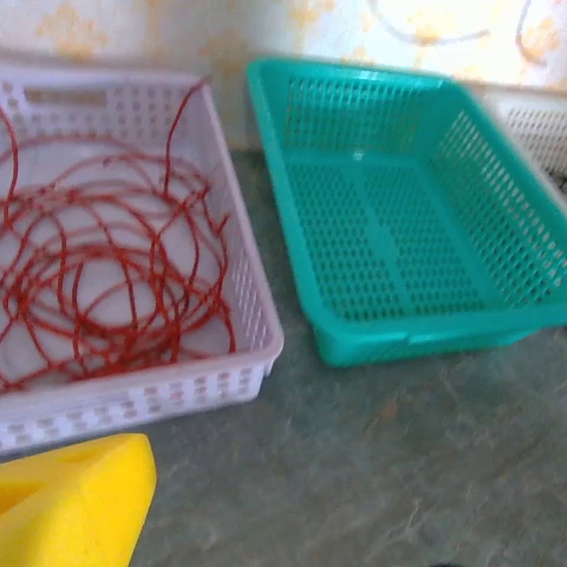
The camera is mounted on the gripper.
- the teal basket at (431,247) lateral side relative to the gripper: right
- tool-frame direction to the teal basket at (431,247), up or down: down
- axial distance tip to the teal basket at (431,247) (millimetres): 407
